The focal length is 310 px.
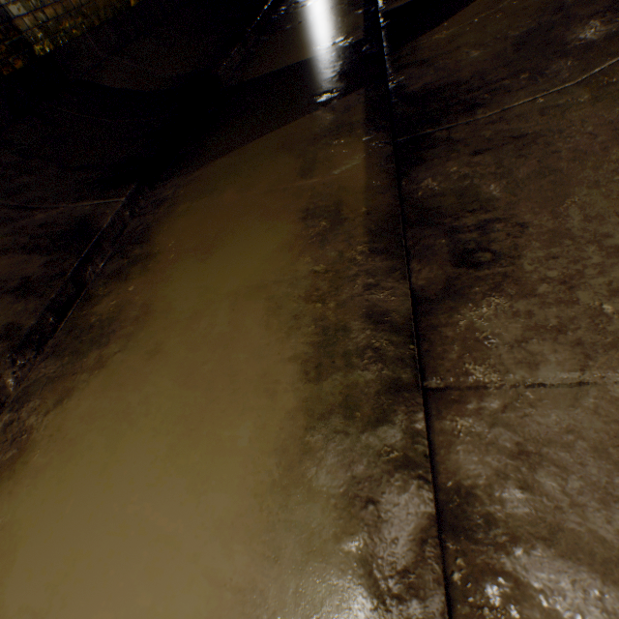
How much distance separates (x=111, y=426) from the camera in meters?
1.10

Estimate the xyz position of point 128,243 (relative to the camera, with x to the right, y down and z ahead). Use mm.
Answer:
(-1087, -397, 1854)

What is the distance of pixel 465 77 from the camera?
5.41 feet

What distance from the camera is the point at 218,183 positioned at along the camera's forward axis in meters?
2.01

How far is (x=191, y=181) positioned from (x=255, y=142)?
55cm

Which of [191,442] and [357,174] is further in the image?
[357,174]

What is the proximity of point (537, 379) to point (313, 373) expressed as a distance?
595mm

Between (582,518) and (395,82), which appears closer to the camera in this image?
(582,518)

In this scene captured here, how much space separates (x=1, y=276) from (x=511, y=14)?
3.28 meters

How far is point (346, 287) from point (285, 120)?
1.79 meters

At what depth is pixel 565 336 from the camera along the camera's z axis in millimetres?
740

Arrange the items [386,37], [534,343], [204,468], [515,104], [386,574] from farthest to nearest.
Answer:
1. [386,37]
2. [515,104]
3. [204,468]
4. [534,343]
5. [386,574]

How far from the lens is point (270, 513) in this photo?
81cm

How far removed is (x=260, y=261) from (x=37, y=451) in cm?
110

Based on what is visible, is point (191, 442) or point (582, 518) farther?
point (191, 442)

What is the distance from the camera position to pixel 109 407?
115cm

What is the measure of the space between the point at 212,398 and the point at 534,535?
90cm

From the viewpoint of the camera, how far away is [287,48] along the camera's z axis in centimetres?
356

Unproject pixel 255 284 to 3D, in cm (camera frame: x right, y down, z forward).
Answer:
(-23, -11, 134)

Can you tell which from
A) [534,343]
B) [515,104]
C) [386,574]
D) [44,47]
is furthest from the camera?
[44,47]

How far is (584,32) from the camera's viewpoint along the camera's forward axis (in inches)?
54.1

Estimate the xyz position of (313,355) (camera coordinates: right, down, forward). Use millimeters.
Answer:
(15, 157, 1058)

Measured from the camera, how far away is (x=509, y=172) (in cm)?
113
